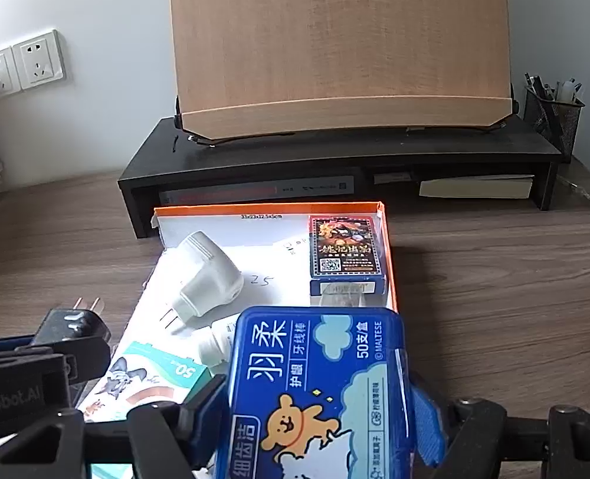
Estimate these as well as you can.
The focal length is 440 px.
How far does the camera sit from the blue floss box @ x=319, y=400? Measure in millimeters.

117 mm

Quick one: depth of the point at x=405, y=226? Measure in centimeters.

46.4 cm

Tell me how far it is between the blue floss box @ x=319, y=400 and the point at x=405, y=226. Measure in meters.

0.369 m

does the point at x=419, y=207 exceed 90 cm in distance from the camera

no

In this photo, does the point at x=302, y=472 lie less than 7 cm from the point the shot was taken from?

no

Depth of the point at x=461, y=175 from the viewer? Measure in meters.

0.473 m

